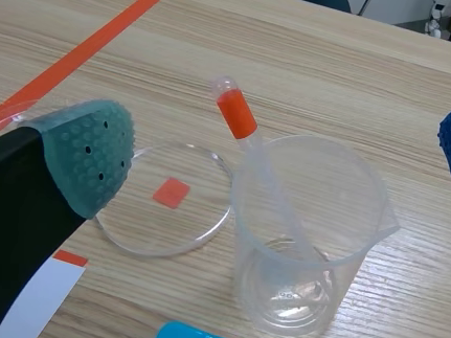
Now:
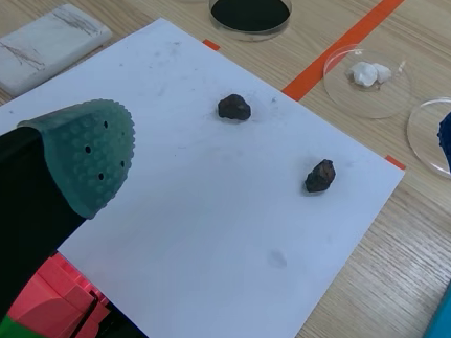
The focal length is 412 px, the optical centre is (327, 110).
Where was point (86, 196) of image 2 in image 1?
on the gripper
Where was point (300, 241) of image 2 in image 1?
out of view
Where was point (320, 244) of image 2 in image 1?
out of view
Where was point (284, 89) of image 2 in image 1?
out of view
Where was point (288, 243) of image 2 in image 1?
out of view
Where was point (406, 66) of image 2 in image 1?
hidden
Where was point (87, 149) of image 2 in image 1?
on the gripper
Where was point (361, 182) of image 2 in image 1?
hidden
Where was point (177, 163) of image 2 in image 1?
out of view
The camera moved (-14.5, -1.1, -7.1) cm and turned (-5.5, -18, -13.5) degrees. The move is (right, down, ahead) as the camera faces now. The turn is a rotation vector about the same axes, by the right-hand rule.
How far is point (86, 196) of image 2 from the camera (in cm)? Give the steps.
In image 1: it moves with the camera, so can't triangulate
Depth ≈ 9.6 cm
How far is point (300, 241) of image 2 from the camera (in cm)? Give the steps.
In image 1: out of view, so can't triangulate
Depth ≈ 30.4 cm
